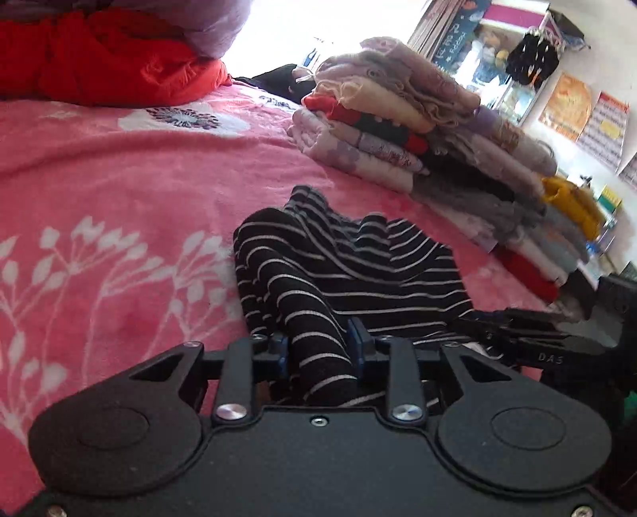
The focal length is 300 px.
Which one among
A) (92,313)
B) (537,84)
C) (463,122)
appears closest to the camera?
(92,313)

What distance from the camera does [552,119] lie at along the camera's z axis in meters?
1.348

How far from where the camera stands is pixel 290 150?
423mm

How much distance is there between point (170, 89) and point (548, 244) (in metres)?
0.726

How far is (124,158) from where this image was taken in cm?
20.9

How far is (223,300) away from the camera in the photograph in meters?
0.162

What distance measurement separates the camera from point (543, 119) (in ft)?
4.594

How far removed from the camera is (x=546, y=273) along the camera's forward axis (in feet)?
1.641

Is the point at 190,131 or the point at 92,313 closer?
the point at 92,313

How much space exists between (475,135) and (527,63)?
1.460m

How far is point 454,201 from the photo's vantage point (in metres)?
0.515

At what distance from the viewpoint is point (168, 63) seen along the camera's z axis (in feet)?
1.115

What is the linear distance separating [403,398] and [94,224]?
19.0 centimetres

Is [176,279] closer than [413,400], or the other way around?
[413,400]

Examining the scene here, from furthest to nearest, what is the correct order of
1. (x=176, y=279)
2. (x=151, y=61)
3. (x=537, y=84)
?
(x=537, y=84), (x=151, y=61), (x=176, y=279)

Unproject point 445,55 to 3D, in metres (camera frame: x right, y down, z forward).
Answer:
(0.942, -1.516, 1.721)

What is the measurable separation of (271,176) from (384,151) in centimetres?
22.1

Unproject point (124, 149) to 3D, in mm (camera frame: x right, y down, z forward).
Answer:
(-179, -97, 215)

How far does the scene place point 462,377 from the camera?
0.070 meters

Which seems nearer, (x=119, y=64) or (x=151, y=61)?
(x=119, y=64)

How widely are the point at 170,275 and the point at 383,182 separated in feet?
1.298

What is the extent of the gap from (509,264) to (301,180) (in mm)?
458

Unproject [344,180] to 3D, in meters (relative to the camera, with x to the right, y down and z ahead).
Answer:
(0.033, -0.107, 0.411)
